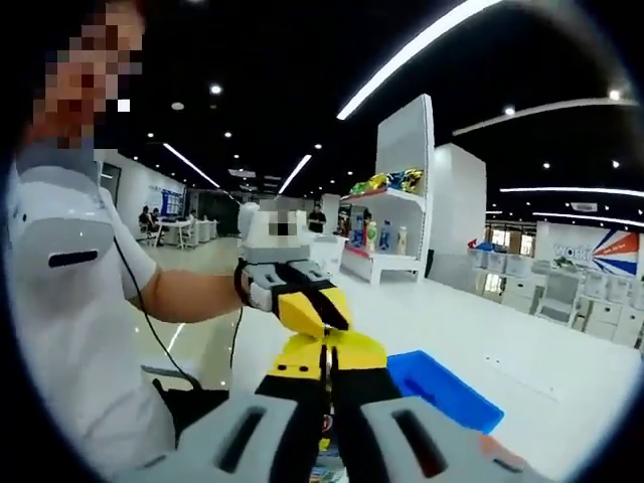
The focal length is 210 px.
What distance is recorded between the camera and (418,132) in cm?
128.2

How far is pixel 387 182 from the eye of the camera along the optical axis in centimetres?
121.0

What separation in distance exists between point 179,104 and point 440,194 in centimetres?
463.8

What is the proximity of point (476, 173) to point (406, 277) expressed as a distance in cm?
276.1

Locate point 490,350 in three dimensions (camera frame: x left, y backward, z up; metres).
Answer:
(-0.454, -0.424, -0.313)

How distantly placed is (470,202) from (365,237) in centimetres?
249.1

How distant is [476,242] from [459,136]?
1845 millimetres

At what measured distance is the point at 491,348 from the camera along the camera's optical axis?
17.01 inches

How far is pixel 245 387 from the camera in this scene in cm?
28.1

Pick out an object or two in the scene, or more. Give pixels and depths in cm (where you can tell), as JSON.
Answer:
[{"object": "white bench", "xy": [564, 382]}, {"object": "white table", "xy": [564, 353]}, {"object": "blue box", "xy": [443, 389], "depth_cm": 25.9}]

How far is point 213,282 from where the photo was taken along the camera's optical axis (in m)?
0.310

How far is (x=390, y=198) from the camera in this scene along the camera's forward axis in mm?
1261

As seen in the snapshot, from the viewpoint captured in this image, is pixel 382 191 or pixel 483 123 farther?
pixel 483 123

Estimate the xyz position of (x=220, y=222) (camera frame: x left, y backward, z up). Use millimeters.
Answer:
(3867, -6569, 665)

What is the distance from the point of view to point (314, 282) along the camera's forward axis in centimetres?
21.3

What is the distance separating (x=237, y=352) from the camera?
384 millimetres

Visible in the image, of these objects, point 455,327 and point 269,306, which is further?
point 455,327

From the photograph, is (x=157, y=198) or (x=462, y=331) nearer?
(x=462, y=331)
